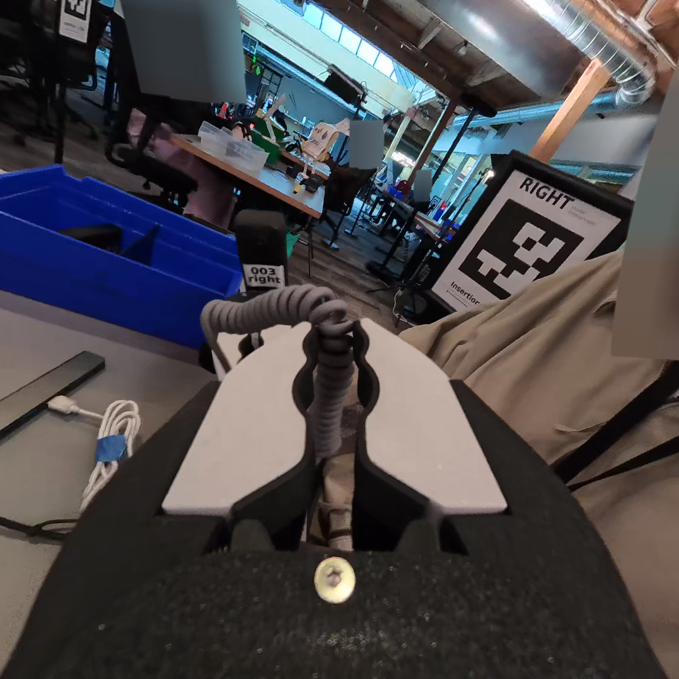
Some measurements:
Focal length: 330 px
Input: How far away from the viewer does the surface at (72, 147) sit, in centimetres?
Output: That's 272.0cm.
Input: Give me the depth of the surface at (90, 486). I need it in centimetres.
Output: Its depth is about 25.2cm.
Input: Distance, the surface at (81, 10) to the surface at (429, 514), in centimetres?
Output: Around 210.0cm, point to point.
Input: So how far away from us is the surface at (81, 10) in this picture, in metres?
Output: 1.338m or so.
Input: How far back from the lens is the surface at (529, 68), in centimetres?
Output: The camera is 349.7cm from the surface at (529, 68).
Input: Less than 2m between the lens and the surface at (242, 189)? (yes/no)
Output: yes
